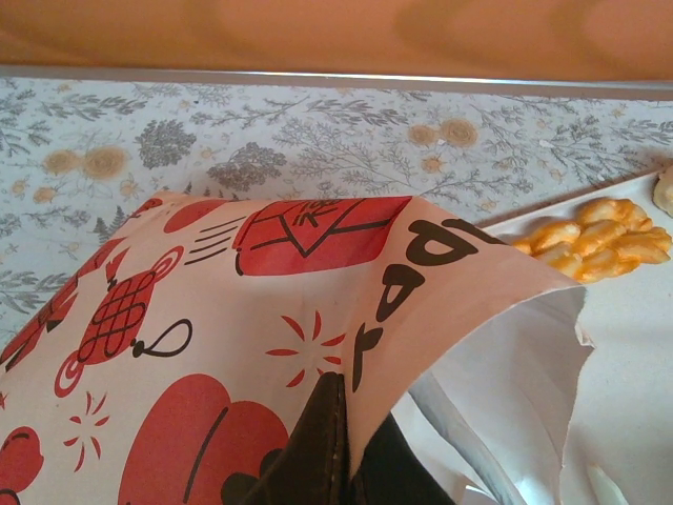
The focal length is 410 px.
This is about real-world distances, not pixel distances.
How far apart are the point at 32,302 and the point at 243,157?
217 millimetres

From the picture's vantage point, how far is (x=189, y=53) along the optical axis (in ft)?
1.52

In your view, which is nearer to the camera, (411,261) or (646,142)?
(411,261)

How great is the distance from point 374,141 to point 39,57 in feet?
1.30

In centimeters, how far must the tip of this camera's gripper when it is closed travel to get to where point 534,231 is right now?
32.1

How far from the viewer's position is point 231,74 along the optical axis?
1.511ft

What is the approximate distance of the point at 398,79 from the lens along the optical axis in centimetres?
46.7

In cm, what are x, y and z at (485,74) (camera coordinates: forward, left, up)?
(49.3, -17.9, 21.5)

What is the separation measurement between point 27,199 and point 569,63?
595 millimetres

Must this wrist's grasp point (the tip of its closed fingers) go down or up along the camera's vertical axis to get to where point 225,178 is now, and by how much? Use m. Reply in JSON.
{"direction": "up", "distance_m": 0.103}

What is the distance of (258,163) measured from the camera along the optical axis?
0.40 m

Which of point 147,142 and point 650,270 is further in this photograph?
point 147,142

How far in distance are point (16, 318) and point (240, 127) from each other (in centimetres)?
25.7

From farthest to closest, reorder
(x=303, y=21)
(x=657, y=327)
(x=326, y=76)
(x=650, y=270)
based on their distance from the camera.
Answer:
(x=326, y=76), (x=303, y=21), (x=650, y=270), (x=657, y=327)

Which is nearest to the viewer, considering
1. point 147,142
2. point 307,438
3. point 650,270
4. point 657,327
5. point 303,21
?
point 307,438

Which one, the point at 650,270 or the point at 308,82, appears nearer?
the point at 650,270

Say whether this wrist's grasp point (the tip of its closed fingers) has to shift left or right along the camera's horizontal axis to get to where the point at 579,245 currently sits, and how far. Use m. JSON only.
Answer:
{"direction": "right", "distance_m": 0.204}

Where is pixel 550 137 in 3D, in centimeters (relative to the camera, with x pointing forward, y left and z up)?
(43.6, -22.9, 12.2)

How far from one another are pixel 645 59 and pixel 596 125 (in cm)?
12.2

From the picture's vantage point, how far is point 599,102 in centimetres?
46.5

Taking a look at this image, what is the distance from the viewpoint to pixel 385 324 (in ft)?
0.29

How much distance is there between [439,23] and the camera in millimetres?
439

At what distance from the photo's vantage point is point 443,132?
43.2cm

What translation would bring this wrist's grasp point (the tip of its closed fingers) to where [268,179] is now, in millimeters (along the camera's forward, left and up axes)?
(297, 67, 102)

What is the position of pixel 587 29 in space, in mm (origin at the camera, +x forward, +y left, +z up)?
(447, -276, 244)

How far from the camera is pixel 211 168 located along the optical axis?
1.297 feet

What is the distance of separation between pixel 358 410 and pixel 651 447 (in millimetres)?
339
